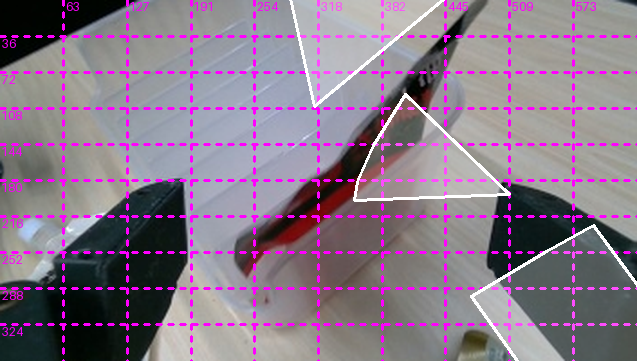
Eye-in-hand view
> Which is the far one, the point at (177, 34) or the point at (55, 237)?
The point at (177, 34) sits farther back.
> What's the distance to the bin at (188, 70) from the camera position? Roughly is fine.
About 11 inches.
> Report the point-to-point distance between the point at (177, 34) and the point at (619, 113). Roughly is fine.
Straight line: 13 inches.
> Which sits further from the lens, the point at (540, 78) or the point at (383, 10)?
The point at (383, 10) lies farther out.
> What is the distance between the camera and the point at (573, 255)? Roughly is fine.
Somewhere near 3 inches.
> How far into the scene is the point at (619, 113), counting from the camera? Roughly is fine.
Its depth is about 11 inches.
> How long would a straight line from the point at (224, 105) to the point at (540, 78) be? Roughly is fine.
10 inches or so.
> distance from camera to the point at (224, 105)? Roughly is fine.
It's roughly 10 inches from the lens.
